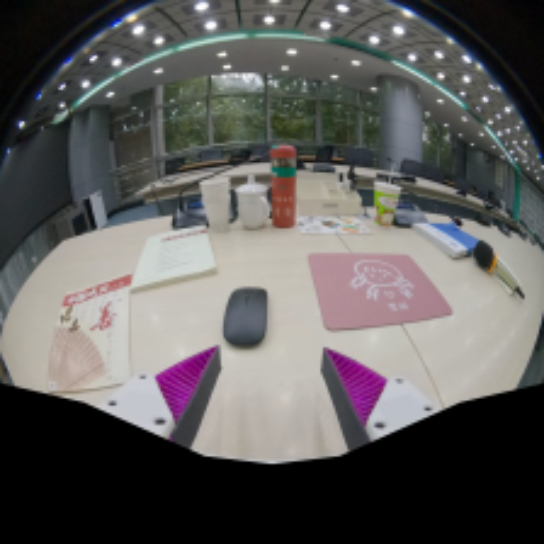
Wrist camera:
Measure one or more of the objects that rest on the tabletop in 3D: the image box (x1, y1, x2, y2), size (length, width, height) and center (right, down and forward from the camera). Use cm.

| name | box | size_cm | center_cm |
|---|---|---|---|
| black computer mouse | [223, 287, 267, 347] | [9.2, 5.6, 2.2] | [-3.5, 6.2, 28.9] |

